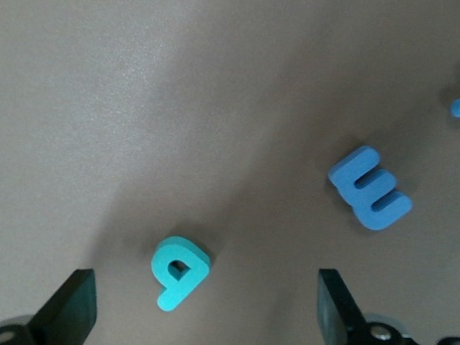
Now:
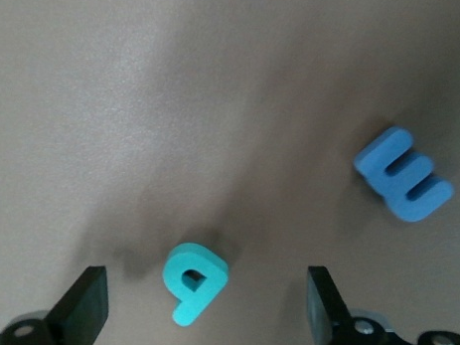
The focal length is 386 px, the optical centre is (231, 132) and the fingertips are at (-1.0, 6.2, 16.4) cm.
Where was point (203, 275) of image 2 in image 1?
[187, 266]
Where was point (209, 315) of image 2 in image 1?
[190, 302]
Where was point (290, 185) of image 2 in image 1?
[271, 190]
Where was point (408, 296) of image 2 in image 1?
[369, 297]
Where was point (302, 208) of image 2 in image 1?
[280, 211]
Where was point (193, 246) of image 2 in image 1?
[180, 239]
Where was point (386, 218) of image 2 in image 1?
[353, 225]
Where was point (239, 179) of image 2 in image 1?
[226, 182]
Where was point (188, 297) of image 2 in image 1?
[172, 285]
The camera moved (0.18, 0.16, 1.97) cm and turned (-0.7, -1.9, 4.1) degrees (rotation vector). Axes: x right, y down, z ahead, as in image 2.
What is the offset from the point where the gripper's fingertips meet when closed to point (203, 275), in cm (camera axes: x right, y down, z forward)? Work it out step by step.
Match in image 1: (187, 266)
Lens distortion: small, but the point shifts too little to triangulate reliably
Estimated depth ~ 16.5 cm
Right of the camera = (x - centre x) * depth / focal length = (203 - 231) * 16.5 / 386 = -1.2 cm
Down from the camera = (y - centre y) * depth / focal length = (275 - 132) * 16.5 / 386 = 6.1 cm
From the fingertips = (right, down, depth) - fingertips = (-1.2, 6.1, 16.5) - (-1.0, 6.2, 16.4) = (-0.2, -0.1, 0.1) cm
Between the fingers? yes
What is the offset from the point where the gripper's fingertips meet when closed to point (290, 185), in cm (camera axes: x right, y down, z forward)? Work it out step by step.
Match in image 1: (271, 190)
Lens distortion: small
With the camera's turn undone = (271, 190) rotated by (0.7, 1.9, -4.1) degrees = (288, 182)
Shift in y = 182 - 185 = -3 px, too small to triangulate
Estimated depth ~ 16.1 cm
Right of the camera = (x - centre x) * depth / focal length = (290 - 231) * 16.1 / 386 = 2.5 cm
Down from the camera = (y - centre y) * depth / focal length = (185 - 132) * 16.1 / 386 = 2.2 cm
From the fingertips = (right, down, depth) - fingertips = (2.5, 2.2, 16.1) - (-1.0, 6.2, 16.4) = (3.5, -4.0, -0.3) cm
Between the fingers? no
